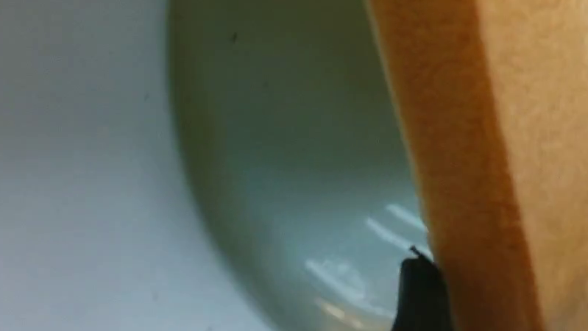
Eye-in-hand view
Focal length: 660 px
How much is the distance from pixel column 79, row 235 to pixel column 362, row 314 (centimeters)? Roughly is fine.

About 7 cm.

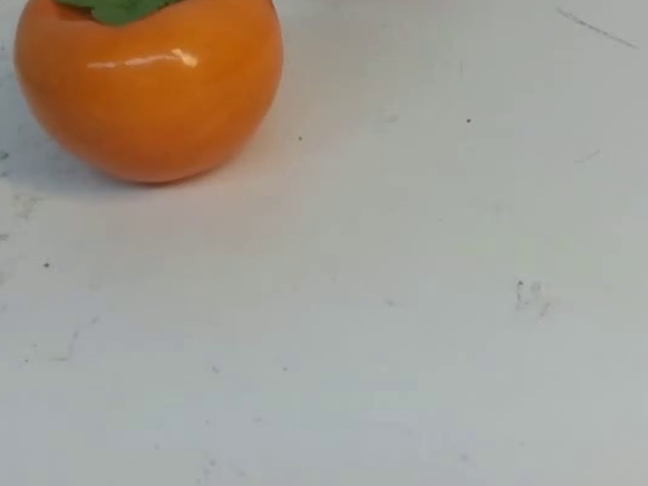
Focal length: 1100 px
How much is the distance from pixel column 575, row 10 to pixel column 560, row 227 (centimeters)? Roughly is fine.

About 13 cm.

